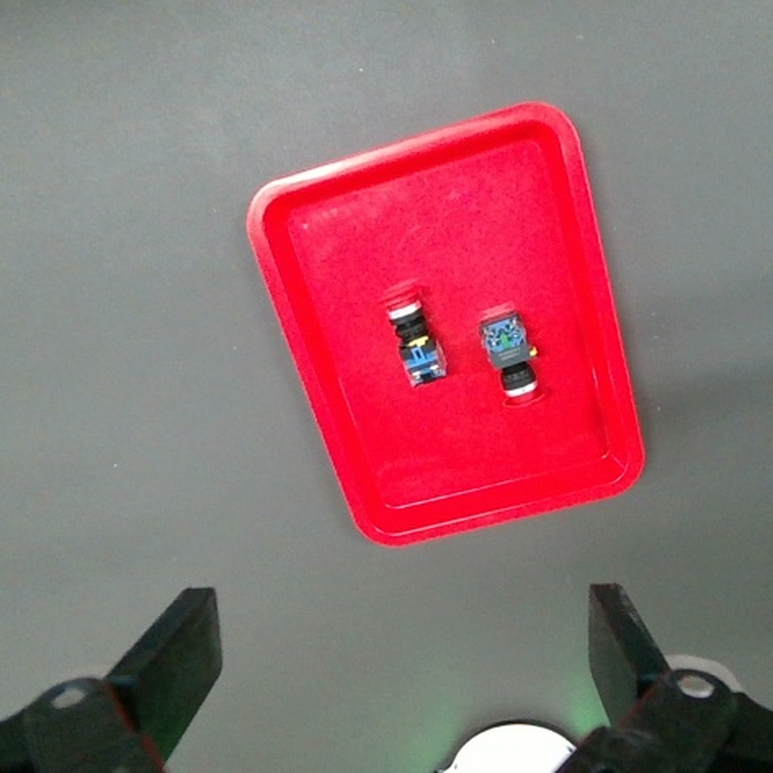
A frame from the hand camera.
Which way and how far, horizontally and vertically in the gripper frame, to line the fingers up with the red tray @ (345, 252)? 7.4 centimeters to the left; 14.2 centimeters up.
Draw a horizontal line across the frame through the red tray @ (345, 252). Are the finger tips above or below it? Below.
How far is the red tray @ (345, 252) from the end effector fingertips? 41.0 centimeters.
